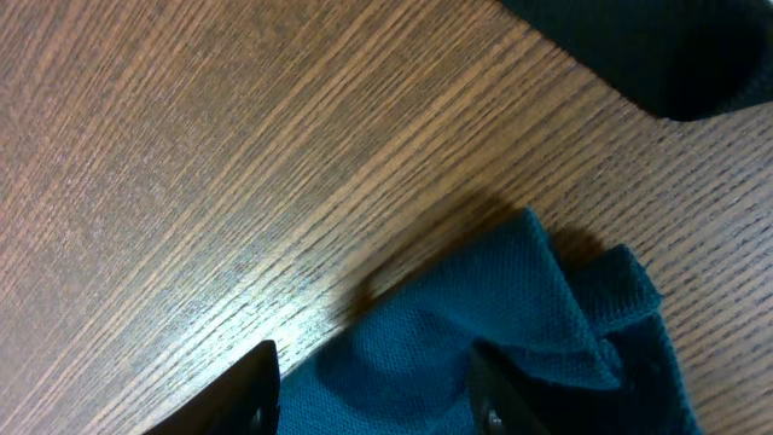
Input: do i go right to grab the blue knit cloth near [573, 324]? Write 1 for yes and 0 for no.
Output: 1
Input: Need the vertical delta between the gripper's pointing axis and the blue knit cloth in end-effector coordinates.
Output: up 17 millimetres
